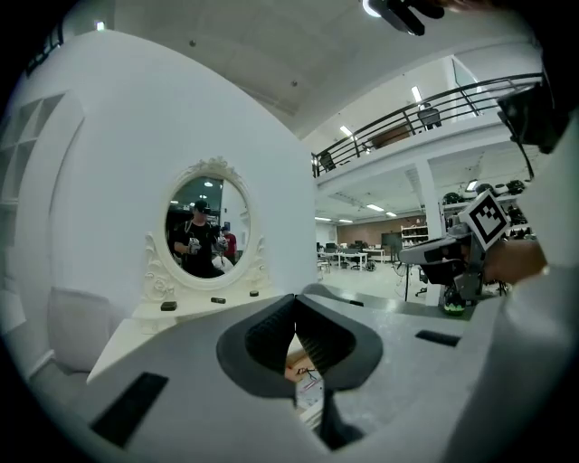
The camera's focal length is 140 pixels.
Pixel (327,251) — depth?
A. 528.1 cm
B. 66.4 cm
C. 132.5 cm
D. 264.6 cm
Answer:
A.
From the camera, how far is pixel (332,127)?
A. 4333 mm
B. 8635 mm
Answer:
A.
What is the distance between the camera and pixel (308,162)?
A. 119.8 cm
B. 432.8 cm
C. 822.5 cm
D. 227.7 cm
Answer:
A.
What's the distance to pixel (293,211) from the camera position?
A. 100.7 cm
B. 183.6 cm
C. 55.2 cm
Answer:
A.
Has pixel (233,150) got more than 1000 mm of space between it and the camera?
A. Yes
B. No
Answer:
B.
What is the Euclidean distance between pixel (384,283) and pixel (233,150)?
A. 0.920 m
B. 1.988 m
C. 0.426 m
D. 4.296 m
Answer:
D.
